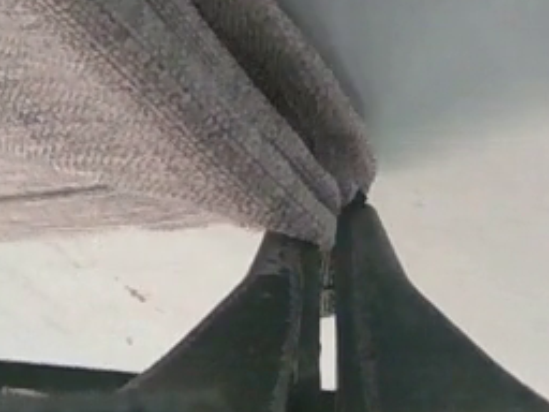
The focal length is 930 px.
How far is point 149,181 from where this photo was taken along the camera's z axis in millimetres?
158

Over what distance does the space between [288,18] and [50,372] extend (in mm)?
228

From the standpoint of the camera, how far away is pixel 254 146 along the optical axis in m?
0.14

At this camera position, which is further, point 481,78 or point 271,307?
point 481,78

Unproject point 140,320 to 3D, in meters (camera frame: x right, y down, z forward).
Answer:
(-0.035, 0.030, 0.253)

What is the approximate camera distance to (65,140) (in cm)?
15.7

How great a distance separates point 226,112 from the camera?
0.13 meters

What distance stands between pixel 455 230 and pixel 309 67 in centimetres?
5.2

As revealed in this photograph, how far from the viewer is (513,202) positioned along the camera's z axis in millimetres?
150

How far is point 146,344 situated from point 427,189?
0.14 meters

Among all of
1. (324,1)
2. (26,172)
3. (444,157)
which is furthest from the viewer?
(26,172)

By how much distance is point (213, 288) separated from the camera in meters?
0.22

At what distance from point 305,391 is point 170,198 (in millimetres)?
98

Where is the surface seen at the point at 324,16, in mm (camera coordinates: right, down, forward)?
(7, -25, 122)

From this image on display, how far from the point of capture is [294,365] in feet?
0.28

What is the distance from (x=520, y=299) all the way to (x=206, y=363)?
0.359ft

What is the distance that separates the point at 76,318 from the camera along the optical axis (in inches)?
10.44

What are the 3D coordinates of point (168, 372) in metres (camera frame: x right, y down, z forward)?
(-0.009, 0.014, 0.083)

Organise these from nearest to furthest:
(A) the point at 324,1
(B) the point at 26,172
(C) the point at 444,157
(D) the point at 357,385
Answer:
(D) the point at 357,385
(A) the point at 324,1
(C) the point at 444,157
(B) the point at 26,172

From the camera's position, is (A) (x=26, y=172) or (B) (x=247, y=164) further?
(A) (x=26, y=172)

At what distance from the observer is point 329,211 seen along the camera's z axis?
14.2 centimetres

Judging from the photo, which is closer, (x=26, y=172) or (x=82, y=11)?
(x=82, y=11)

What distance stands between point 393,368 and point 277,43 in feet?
0.18
